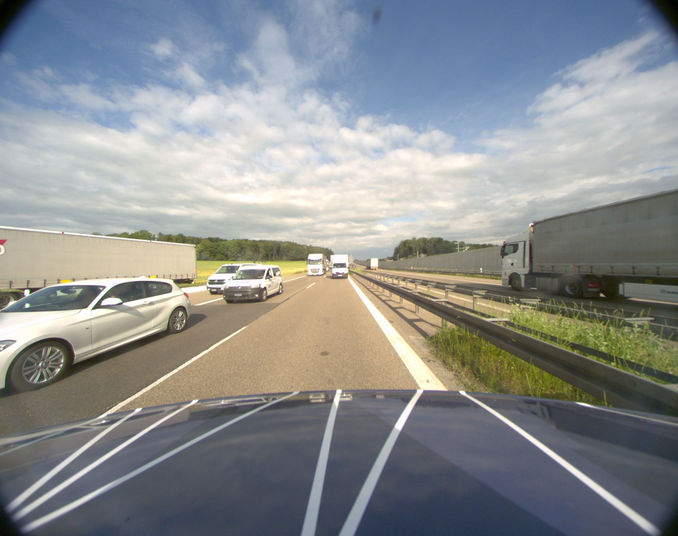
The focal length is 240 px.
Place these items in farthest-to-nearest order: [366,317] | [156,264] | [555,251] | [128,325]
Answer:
[156,264] > [555,251] > [366,317] > [128,325]

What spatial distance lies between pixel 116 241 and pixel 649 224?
89.8 ft

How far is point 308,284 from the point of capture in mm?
22275

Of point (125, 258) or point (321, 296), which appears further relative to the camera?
point (125, 258)

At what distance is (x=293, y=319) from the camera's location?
7.78 metres

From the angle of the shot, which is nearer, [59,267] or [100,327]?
[100,327]

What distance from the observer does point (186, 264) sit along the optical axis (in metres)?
21.8

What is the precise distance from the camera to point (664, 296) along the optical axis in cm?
845

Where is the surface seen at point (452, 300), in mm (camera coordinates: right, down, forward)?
(5313, 1535, 11144)

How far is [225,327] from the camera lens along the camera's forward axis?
6.97 metres

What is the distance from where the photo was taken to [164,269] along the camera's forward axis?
64.8ft

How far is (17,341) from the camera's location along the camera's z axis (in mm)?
3120

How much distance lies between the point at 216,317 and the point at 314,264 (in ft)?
111

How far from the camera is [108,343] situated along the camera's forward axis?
4.19 meters

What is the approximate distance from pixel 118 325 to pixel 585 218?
53.6ft

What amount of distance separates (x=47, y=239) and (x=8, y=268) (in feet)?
6.92

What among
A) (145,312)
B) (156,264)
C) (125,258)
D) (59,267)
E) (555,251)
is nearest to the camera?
(145,312)

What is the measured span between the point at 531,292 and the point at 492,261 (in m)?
27.7

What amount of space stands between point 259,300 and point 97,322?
6.78 meters

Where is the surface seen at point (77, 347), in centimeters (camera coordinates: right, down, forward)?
(-400, 122, 366)

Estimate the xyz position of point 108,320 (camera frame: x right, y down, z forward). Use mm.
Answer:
(-4039, 927, 4197)

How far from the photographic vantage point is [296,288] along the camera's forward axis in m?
18.6

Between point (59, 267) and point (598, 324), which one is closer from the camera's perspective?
point (598, 324)
